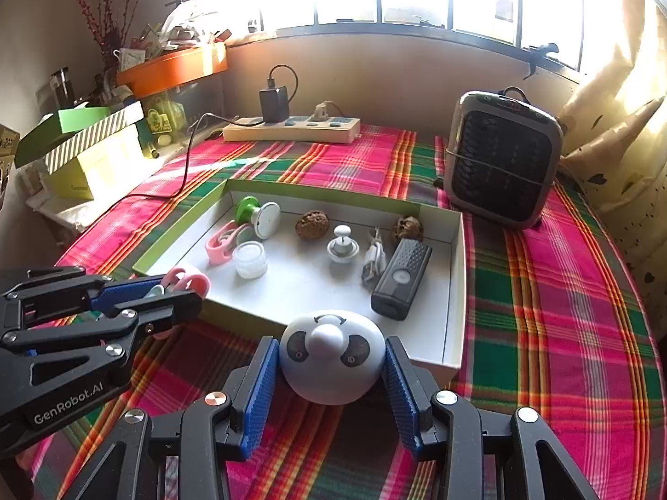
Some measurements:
Would the jar make it through a 7 cm-wide passage? Return JSON. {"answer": true}
Can you tell how far the spool is from the camera? [centimeters] Return JSON. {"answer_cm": 24.6}
Which is at a greater distance from the camera, the remote or the heater? Return JSON. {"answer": "heater"}
Pick the farther one: the jar or the power strip. Return JSON. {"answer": "power strip"}
Distance of the bench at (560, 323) from the lens? [centimeters] Return JSON. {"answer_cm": 17.8}
